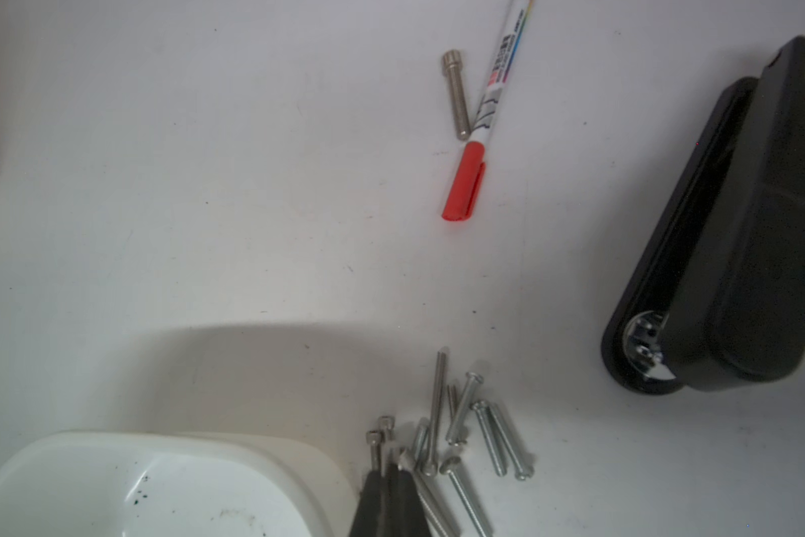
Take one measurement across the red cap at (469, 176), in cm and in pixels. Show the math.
Physical size ≈ 4.3 cm
Endpoints: (454, 220), (481, 142)
Apparent size = √((481 − 454)² + (220 − 142)²) = 83 px
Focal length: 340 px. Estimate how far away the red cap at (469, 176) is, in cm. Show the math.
Distance = focal length × physical size / apparent size = 340 × 4.3 / 83 = 17.6 cm
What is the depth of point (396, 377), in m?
0.180
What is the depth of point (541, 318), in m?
0.172
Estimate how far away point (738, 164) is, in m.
0.133
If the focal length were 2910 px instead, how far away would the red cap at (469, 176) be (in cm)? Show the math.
Distance = focal length × physical size / apparent size = 2910 × 4.3 / 83 = 150.8 cm
